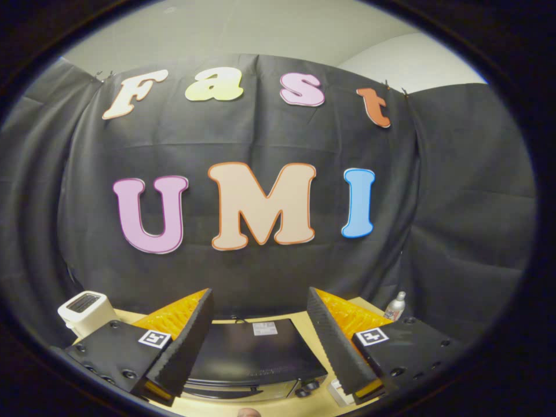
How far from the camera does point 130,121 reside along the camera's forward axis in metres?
0.501

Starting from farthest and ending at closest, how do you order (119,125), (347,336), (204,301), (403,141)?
(403,141)
(119,125)
(204,301)
(347,336)

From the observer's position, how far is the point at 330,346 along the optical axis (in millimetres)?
75

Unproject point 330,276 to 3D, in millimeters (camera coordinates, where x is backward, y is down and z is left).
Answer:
(-718, 319, -221)

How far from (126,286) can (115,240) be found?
8.76 inches

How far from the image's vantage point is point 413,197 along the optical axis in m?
0.827

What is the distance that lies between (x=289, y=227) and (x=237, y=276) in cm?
26.6

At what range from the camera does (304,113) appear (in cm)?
66.0

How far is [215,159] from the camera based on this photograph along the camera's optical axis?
0.571 meters

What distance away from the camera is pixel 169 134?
1.782 ft

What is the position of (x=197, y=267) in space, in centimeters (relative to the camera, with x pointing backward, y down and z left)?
(-57.2, 22.7, 26.9)

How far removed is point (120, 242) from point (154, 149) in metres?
0.411

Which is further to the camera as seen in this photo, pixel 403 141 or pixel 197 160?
pixel 403 141

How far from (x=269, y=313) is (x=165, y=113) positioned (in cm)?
99.8

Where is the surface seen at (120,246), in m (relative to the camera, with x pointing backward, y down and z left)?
(-0.505, 0.154, 0.577)

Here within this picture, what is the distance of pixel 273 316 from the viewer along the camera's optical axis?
0.657 meters

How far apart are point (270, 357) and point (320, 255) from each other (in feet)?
1.640

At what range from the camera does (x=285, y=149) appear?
2.074ft

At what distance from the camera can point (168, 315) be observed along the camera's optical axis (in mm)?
82

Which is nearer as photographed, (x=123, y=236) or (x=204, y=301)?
(x=204, y=301)

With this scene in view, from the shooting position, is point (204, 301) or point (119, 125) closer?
point (204, 301)

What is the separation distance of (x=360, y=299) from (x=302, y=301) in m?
0.299

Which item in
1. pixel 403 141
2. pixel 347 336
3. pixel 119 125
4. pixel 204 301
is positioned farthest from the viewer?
pixel 403 141
